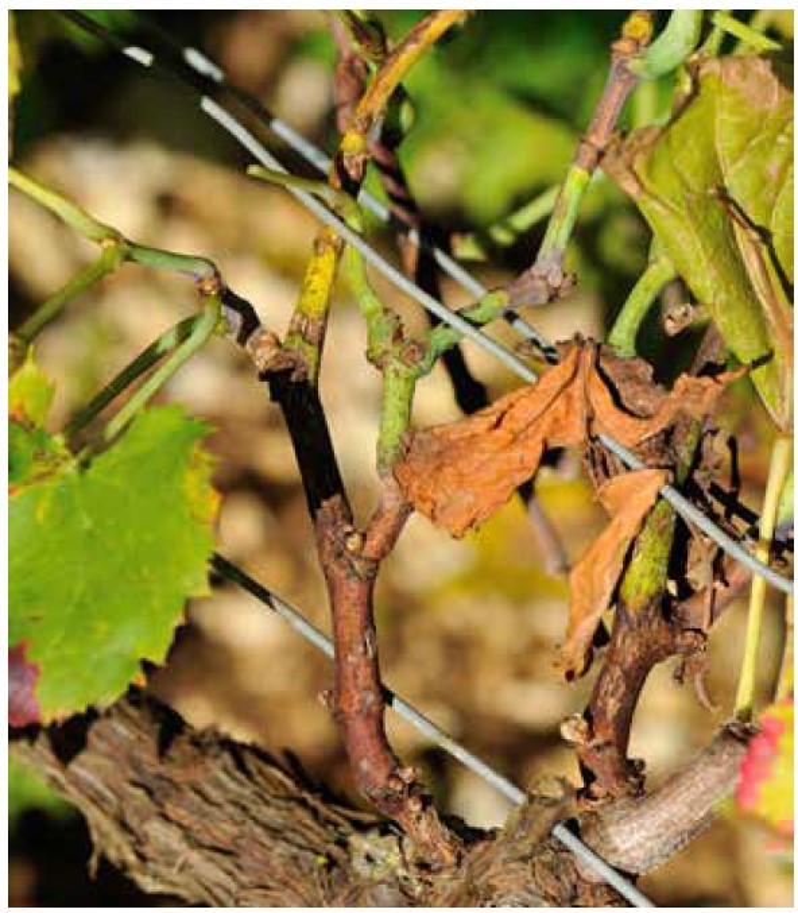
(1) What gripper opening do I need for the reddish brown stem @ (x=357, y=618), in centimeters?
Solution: 0.8cm
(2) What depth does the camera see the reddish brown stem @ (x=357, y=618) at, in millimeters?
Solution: 519mm
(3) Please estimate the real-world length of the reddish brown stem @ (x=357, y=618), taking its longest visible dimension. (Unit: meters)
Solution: 0.110m
